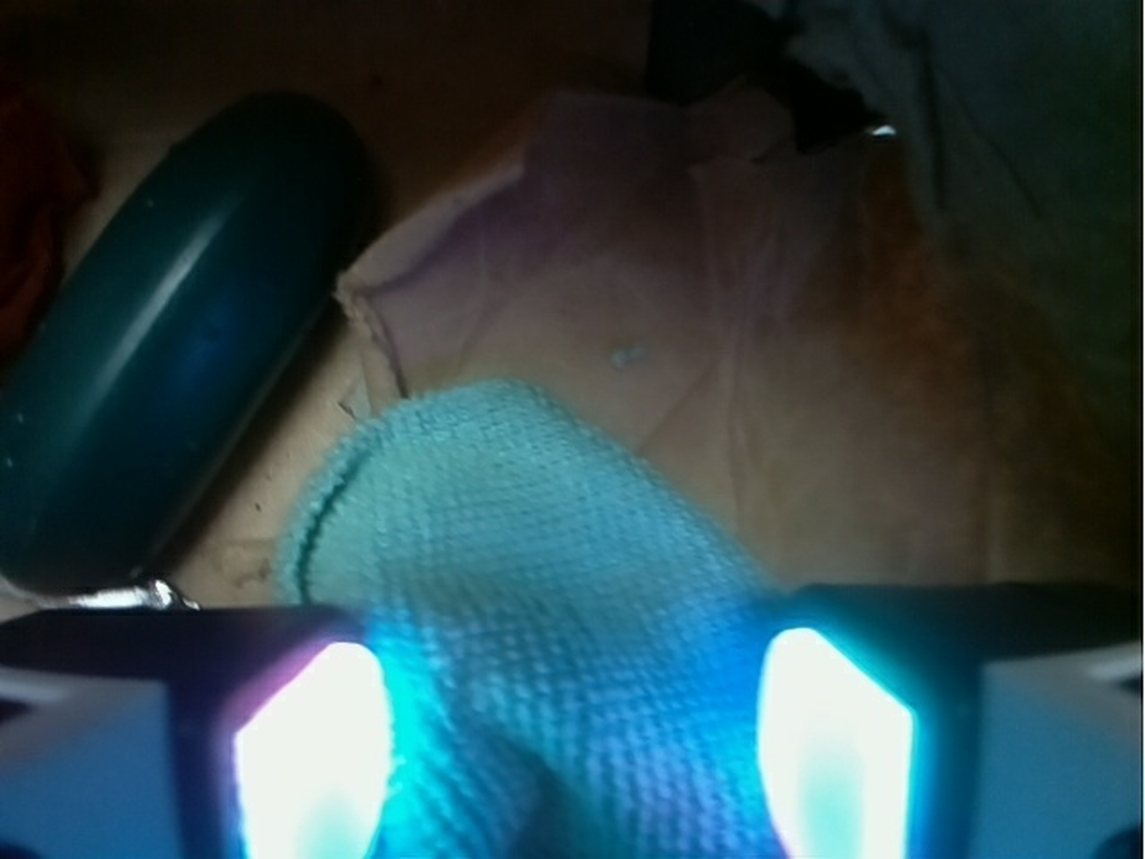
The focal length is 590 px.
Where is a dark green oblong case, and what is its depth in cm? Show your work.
Location: (176, 323)
Opposite edges: (72, 279), (258, 402)
Size in pixels = sqrt((258 - 72)**2 + (402 - 279)**2) = 223 px
Real size ~ 2.5 cm
Distance = focal length * real size / size in pixels = 590 * 2.5 / 223 = 6.6 cm
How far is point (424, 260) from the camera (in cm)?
7.8
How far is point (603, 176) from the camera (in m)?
0.088
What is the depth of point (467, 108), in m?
0.092
